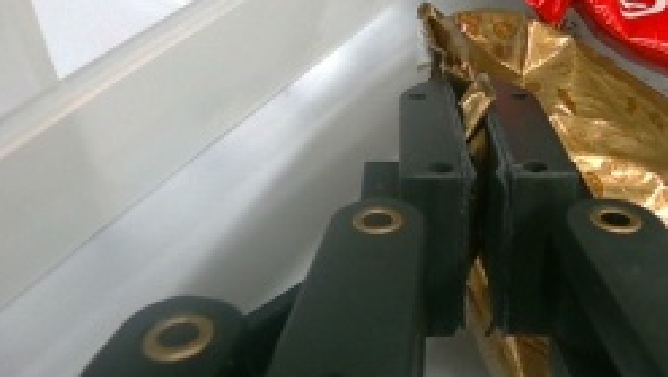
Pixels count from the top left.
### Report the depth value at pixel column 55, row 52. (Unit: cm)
13.3 cm

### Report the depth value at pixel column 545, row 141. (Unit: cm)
8.5 cm

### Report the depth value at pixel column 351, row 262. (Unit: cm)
6.9 cm

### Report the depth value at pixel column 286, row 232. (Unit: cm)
12.6 cm

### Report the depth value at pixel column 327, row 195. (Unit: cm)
13.3 cm

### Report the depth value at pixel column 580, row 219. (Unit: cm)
7.2 cm

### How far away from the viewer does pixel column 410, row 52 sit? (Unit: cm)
15.7 cm

